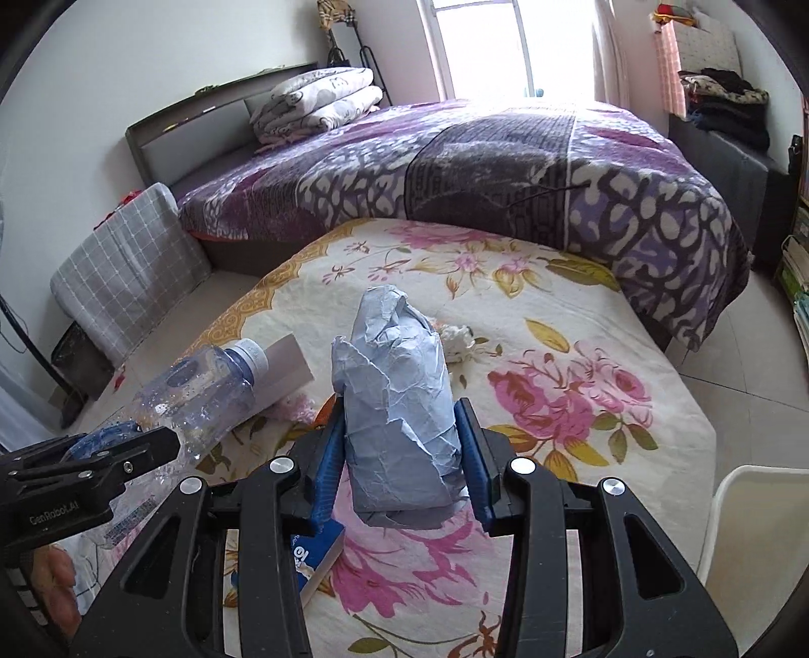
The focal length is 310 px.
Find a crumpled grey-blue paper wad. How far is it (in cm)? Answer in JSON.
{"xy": [400, 400], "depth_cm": 10.1}
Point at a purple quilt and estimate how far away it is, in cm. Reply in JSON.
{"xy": [506, 167], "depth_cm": 39.8}
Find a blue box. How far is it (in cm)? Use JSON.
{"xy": [316, 562], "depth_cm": 15.7}
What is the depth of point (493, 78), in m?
1.773
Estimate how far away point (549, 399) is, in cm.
22.3
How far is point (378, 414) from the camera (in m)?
0.099
